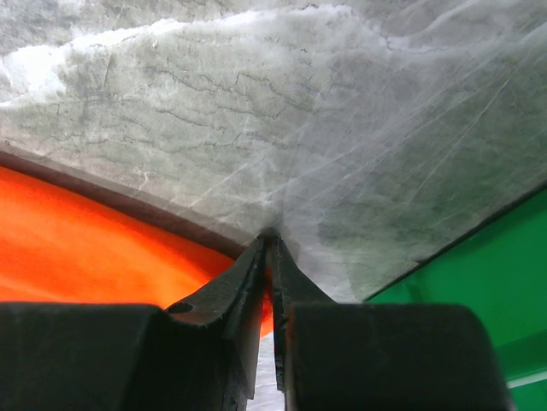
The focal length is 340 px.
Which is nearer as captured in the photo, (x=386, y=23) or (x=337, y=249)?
(x=386, y=23)

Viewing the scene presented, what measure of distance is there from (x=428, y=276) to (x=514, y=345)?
0.170 feet

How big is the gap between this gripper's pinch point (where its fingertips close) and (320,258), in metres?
0.030

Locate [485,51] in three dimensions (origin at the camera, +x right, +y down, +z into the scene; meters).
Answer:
(0.056, -0.041, 0.091)

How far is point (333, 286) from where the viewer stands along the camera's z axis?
187 millimetres

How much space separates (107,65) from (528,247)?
0.507 feet

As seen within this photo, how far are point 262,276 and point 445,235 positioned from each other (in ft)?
0.330

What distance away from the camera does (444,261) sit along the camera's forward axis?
0.524ft

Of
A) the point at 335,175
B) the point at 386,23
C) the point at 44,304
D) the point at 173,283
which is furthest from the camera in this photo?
the point at 173,283

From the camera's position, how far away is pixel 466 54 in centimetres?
9.1

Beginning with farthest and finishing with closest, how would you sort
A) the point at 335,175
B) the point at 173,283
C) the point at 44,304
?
the point at 173,283
the point at 335,175
the point at 44,304

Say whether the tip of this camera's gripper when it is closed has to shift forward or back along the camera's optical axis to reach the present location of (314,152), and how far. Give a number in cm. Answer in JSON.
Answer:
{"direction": "back", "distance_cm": 3.6}

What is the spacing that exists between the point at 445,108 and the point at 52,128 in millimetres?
120

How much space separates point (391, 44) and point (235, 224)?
0.087m

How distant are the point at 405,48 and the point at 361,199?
0.197 ft

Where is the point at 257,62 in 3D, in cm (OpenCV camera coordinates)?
(-0.6, -3.7, 8.9)

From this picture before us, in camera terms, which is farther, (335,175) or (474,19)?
(335,175)

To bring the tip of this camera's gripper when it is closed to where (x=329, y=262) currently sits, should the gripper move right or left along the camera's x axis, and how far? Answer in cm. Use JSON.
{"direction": "right", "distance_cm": 3.0}

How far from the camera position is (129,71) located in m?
0.088

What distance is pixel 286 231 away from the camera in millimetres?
146

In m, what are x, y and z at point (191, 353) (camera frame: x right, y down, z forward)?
(-0.011, 0.019, 0.043)

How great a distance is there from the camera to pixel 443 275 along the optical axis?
157 millimetres

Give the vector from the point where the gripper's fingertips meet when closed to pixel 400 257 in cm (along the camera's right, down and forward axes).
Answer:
(6.5, 0.8, 1.9)

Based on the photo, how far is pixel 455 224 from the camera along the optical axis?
5.91 inches

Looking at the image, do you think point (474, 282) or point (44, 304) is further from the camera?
point (474, 282)

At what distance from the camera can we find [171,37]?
8.3 cm

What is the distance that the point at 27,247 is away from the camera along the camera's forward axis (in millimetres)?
128
